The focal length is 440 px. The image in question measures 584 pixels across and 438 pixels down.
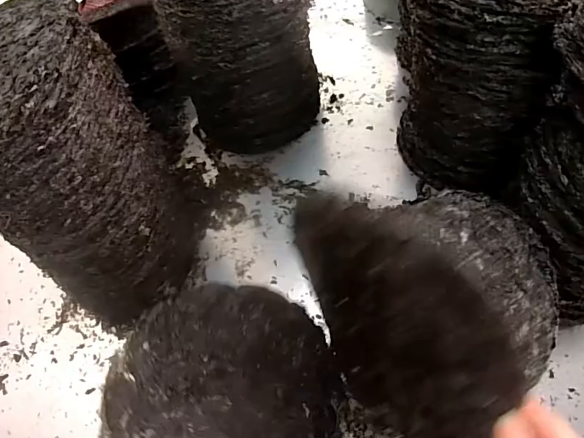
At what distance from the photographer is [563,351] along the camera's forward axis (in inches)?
18.01

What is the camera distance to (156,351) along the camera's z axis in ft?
0.892

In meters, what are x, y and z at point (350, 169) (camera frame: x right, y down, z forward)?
(0.084, -0.072, 0.636)

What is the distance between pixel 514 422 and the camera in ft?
0.655

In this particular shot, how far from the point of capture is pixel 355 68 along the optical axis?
74.7cm

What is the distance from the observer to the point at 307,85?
2.072 ft

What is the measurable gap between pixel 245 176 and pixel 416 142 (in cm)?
25.1

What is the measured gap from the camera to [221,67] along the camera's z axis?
1.731 feet

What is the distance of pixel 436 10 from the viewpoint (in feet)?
1.369

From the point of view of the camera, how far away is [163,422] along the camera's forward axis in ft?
0.826

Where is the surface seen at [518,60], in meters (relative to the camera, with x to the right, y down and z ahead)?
(0.240, -0.171, 0.404)

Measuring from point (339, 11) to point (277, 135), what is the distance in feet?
1.262

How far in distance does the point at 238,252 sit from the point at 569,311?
0.437 metres

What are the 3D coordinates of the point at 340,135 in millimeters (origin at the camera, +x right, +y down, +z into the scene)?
(75, -130, 672)

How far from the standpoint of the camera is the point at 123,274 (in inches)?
18.22

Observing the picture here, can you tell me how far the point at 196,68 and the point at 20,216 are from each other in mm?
304
